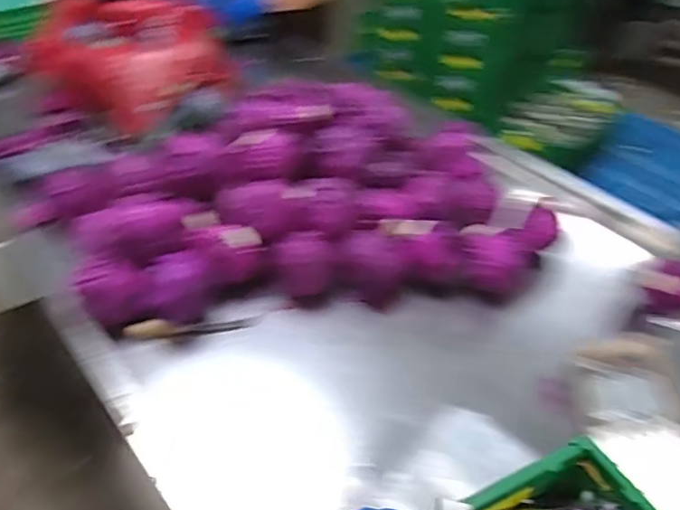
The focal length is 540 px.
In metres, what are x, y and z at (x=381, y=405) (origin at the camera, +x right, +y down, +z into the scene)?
(0.067, 0.247, 0.880)

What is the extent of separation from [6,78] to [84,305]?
1.072m

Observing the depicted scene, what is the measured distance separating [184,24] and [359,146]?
2.139ft

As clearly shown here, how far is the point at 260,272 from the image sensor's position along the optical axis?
96.7 centimetres

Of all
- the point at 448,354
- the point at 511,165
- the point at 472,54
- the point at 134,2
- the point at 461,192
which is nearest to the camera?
the point at 448,354

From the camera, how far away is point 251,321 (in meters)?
0.960

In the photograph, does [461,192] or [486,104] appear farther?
[486,104]

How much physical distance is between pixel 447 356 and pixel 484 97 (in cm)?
190.4

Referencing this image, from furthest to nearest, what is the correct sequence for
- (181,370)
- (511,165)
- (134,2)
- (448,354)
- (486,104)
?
1. (486,104)
2. (134,2)
3. (511,165)
4. (448,354)
5. (181,370)

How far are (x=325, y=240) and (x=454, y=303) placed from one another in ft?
0.980

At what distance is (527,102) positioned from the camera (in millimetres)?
2536

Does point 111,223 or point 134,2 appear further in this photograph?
point 134,2

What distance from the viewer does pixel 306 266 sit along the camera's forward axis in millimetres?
976

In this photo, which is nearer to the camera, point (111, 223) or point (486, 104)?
point (111, 223)

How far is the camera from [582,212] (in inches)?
54.93

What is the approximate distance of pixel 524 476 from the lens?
0.472 meters

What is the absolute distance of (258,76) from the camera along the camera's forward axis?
195.0cm

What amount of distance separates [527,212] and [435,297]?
259 mm

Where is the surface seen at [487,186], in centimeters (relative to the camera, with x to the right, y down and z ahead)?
(31.3, -14.4, 116.0)

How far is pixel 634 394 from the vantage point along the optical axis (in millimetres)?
847

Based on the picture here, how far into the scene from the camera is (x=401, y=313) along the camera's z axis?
1028 millimetres

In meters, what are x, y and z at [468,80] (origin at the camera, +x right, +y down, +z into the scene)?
(0.579, -0.785, 2.467)

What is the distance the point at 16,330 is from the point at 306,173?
1147mm
